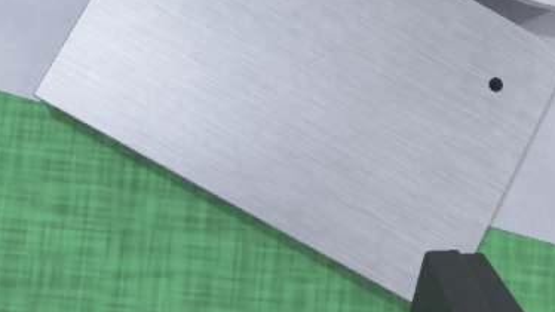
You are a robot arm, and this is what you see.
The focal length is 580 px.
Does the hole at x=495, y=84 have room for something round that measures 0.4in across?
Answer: nope
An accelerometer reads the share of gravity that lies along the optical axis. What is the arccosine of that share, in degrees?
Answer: 10
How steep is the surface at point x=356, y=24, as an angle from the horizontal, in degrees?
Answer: 0
